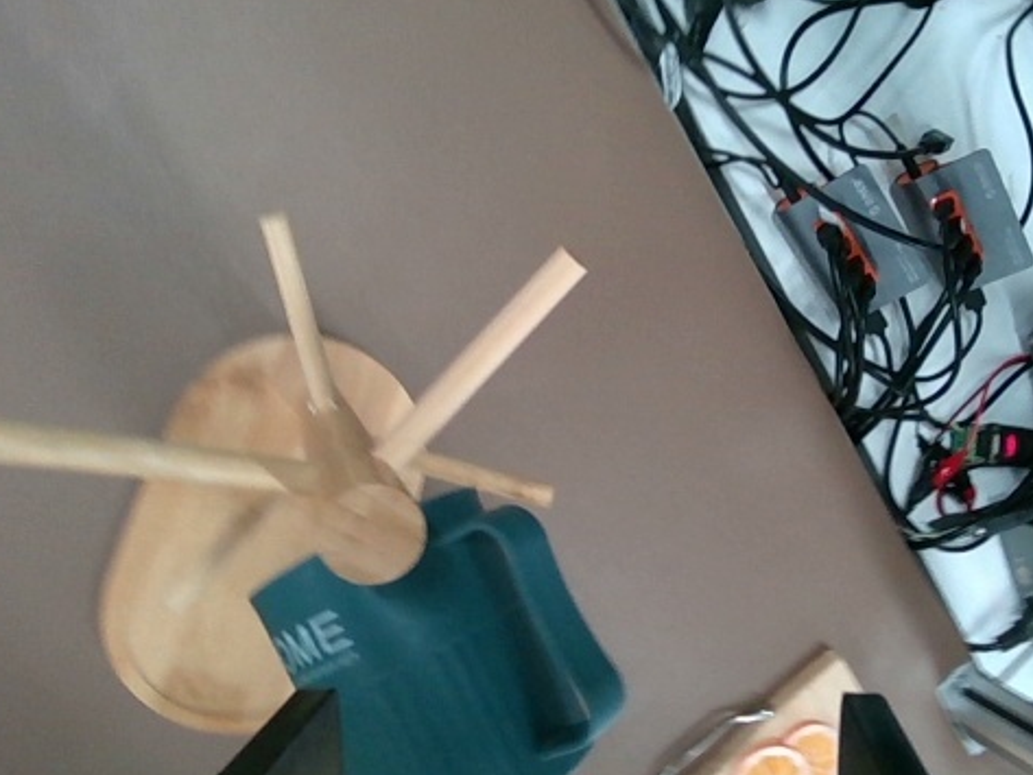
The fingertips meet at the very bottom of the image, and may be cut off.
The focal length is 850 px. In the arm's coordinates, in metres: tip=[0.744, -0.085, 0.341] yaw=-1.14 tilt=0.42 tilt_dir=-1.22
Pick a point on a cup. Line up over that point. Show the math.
Cup: pixel (450, 684)
Spot straight below the gripper: (508, 639)
Error right in the image ~ -0.017 m
Error up in the image ~ -0.008 m
Image right, in the arm's axes = (cos(yaw), sin(yaw)) = (cos(-1.14), sin(-1.14)) = (0.418, -0.909)
Image up, in the arm's axes = (-sin(yaw), cos(yaw)) = (0.909, 0.418)
Move = error right * image right + error up * image up = -0.017 * (0.418, -0.909) + (-0.008) * (0.909, 0.418) = (-0.014, 0.012) m
Target = tip + move = (0.744, -0.085) + (-0.014, 0.012) = (0.730, -0.073) m
Distance to move = sqrt((-0.014)**2 + 0.012**2) = 0.018 m
Lined up already (within 0.02 m)? 0.018 < 0.02, so yes
